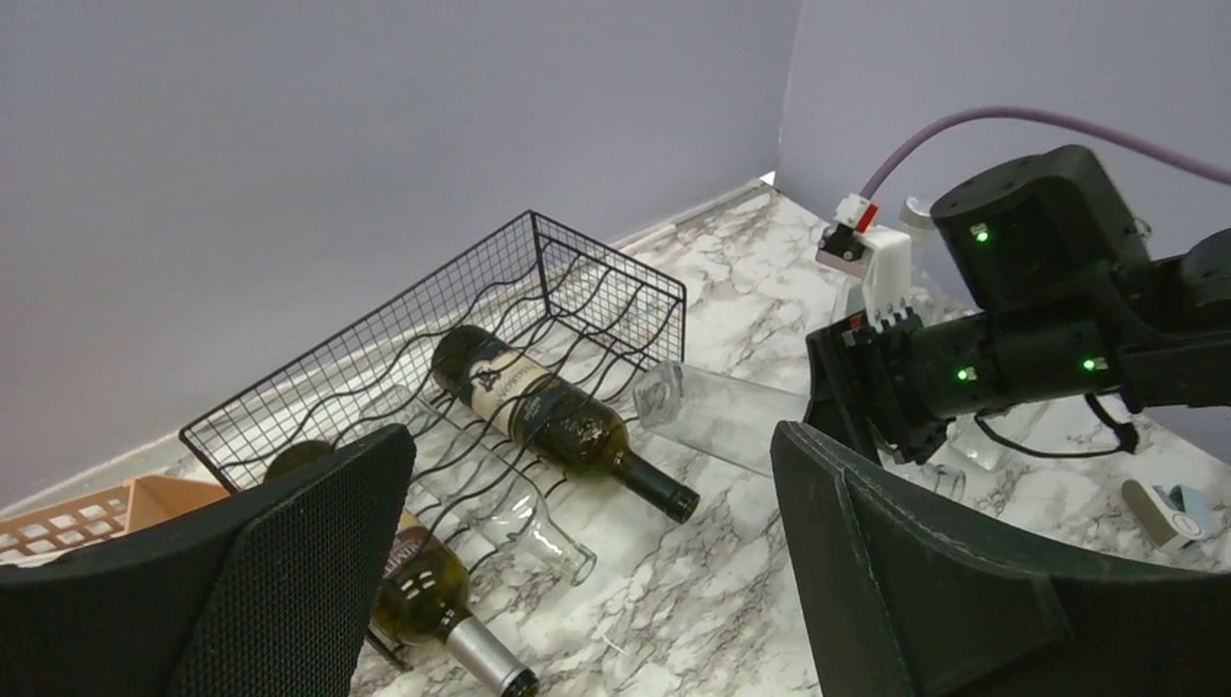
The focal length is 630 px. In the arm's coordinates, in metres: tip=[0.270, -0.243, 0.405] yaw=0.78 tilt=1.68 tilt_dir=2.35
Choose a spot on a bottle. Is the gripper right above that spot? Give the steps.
Bottle: pixel (553, 420)
Going straight down, the gripper lands: below the image
Gap right in the image: about -0.049 m
Gap up in the image: about 0.265 m
Image right, in the arm's axes = (cos(yaw), sin(yaw)) = (cos(0.78), sin(0.78)) = (0.711, 0.703)
Image up, in the arm's axes = (-sin(yaw), cos(yaw)) = (-0.703, 0.711)
Move = gap right * image right + gap up * image up = -0.049 * (0.711, 0.703) + 0.265 * (-0.703, 0.711) = (-0.221, 0.154) m
New position = tip + move = (0.270, -0.243) + (-0.221, 0.154) = (0.049, -0.089) m
Length of the move = sqrt((-0.221)^2 + 0.154^2) = 0.269 m
Lined up (within 0.02 m)? 0.269 >= 0.02, so no
